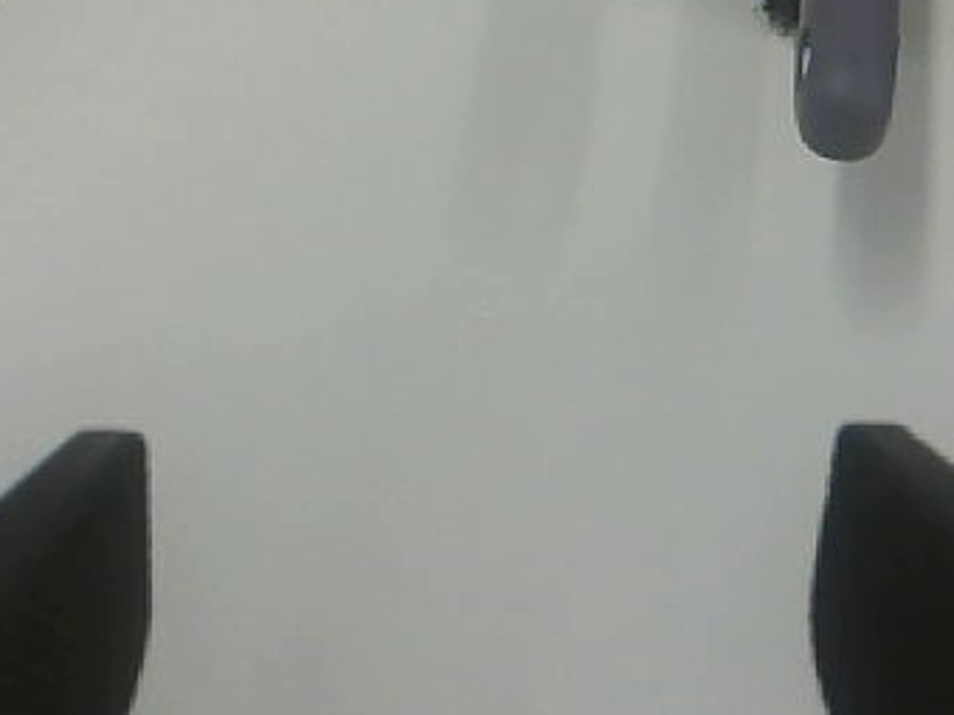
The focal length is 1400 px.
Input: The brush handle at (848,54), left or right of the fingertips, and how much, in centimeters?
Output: 11.1 cm right
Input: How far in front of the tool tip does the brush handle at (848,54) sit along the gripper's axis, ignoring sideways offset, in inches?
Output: 11.2 in
